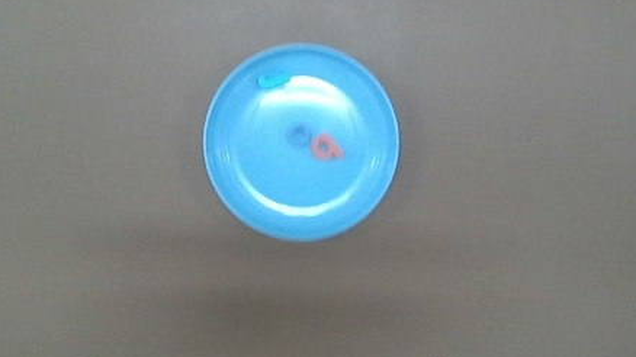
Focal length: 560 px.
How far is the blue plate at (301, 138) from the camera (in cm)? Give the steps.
Physical size ≈ 20.0 cm
Opposite edges: (301, 44), (301, 240)
Apparent size = 240 − 44 = 196 px
Distance = focal length × physical size / apparent size = 560 × 20.0 / 196 = 57.1 cm
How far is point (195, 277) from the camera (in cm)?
60.7
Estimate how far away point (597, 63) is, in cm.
58.8
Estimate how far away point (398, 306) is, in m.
0.609
